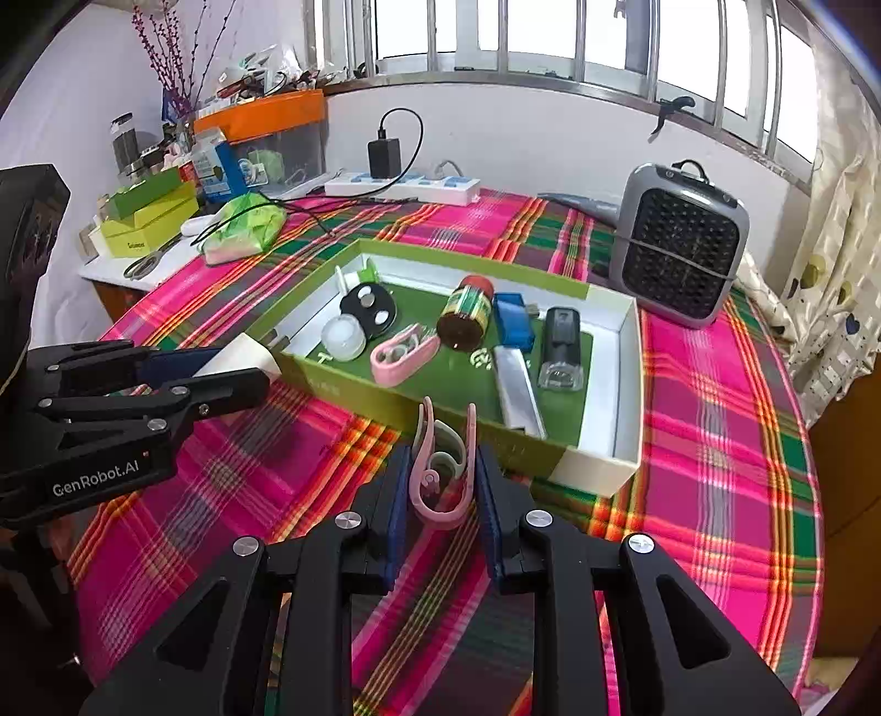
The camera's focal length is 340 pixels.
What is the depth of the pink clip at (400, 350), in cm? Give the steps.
Actual size ≈ 2.6 cm
Edge pixels: (391, 337), (415, 371)
Size in pixels = √((415 - 391)² + (371 - 337)²) = 42 px
Distance from the camera = focal length × actual size / size in pixels = 340 × 2.6 / 42 = 21.0 cm
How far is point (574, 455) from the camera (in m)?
0.138
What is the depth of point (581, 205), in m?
0.427
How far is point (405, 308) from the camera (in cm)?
26.3
